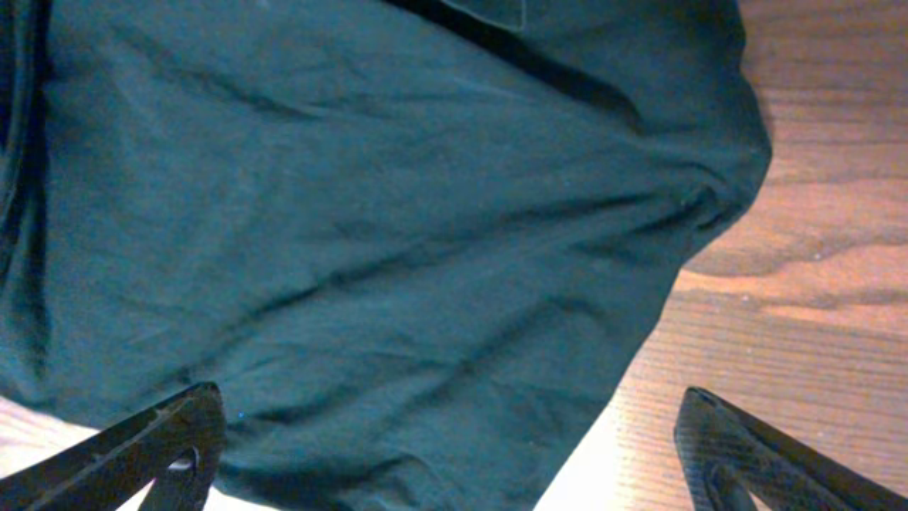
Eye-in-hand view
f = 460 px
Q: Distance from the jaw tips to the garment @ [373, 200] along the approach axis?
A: 144 millimeters in the pointing direction.
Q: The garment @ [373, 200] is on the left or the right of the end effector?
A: Left, that's it.
